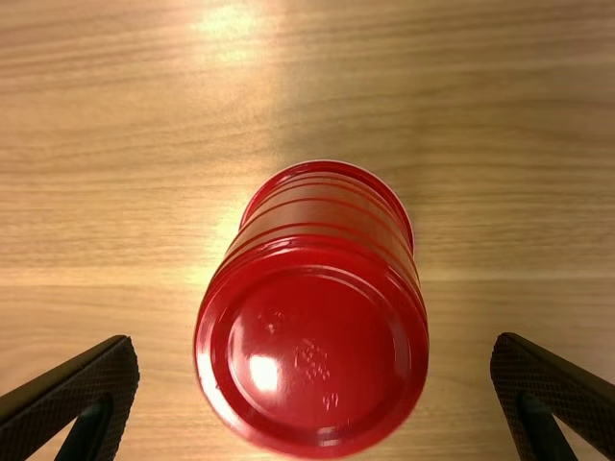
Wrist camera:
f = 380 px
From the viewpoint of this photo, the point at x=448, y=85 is 18.3 centimeters away.
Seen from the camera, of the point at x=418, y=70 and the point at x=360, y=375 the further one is the point at x=418, y=70.
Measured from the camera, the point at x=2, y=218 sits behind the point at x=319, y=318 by 12.2 centimeters.
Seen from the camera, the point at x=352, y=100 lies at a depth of 18.8 centimeters.
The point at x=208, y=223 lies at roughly 20.7 centimeters from the camera.
